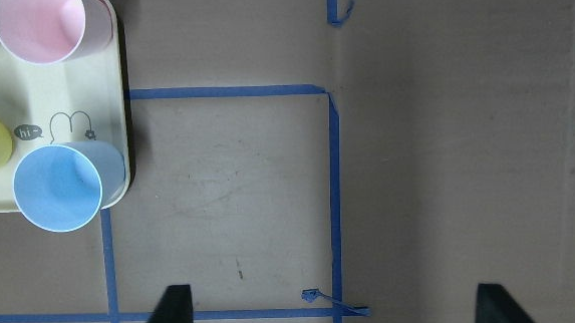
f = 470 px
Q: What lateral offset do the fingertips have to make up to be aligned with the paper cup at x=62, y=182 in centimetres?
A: Left: 24.6 centimetres
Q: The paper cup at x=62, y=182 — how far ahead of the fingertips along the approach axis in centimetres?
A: Roughly 28.4 centimetres
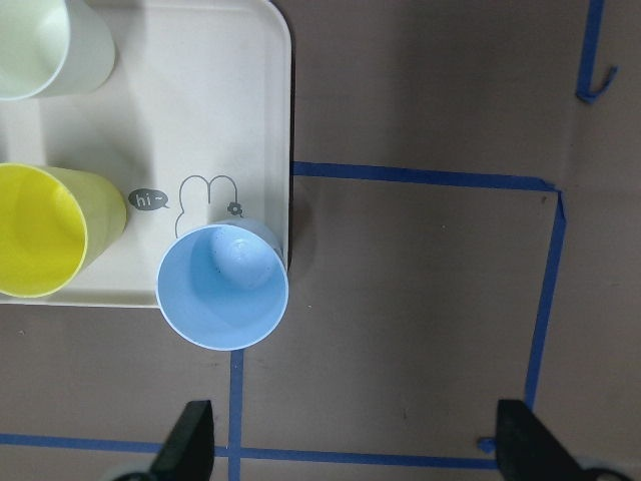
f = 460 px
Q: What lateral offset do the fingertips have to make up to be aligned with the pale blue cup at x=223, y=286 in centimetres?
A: Left: 8.8 centimetres
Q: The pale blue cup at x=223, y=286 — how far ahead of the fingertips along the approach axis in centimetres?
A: Roughly 18.6 centimetres
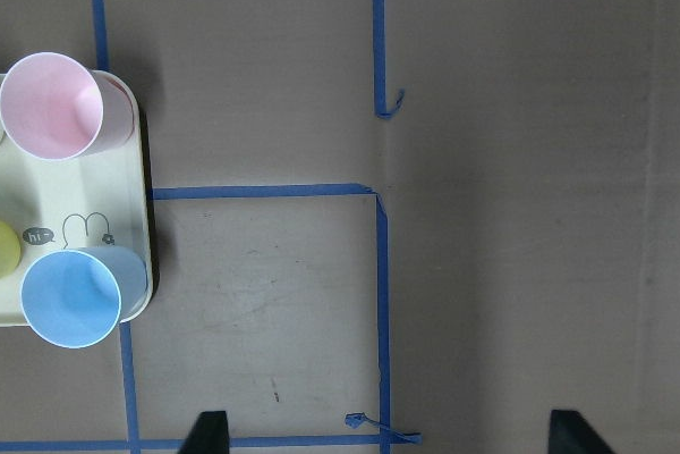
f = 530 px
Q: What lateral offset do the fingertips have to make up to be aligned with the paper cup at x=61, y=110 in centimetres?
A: Left: 26.3 centimetres
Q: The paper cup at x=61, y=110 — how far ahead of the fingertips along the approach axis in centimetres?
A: Roughly 30.1 centimetres
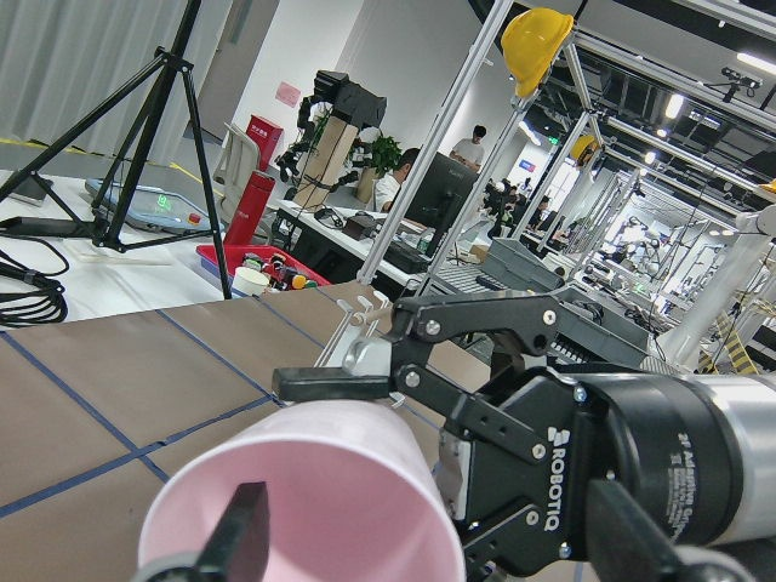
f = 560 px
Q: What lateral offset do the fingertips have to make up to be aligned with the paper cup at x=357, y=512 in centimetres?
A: Left: 2.5 centimetres
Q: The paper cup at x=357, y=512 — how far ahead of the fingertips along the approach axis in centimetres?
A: Roughly 3.3 centimetres
